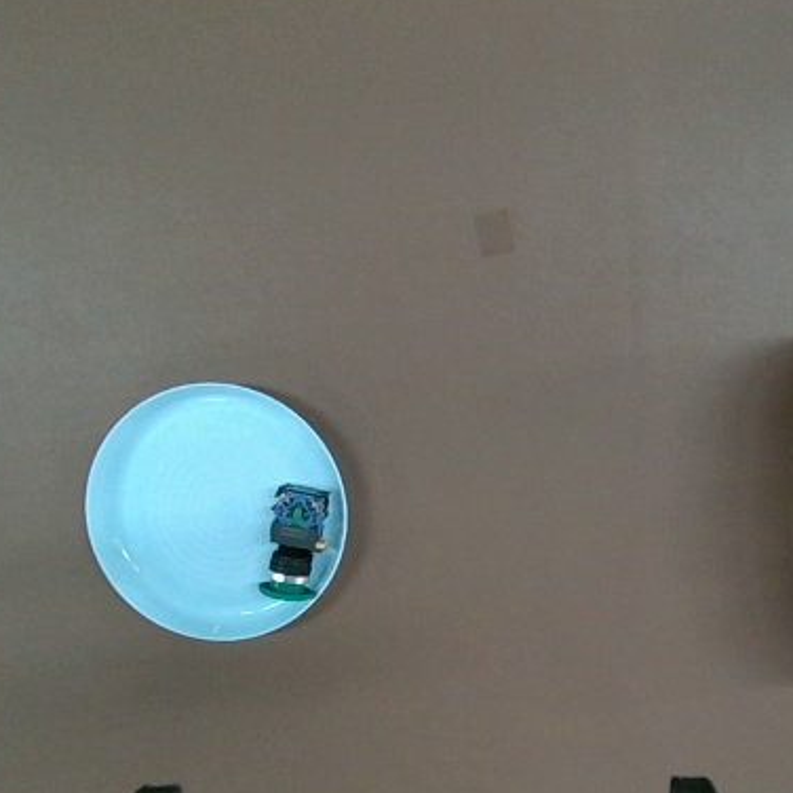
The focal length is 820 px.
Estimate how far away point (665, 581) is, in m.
0.597
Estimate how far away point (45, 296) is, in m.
0.569
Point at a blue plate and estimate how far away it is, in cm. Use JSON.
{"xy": [161, 511], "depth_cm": 58.8}
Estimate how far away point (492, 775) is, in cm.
61.9
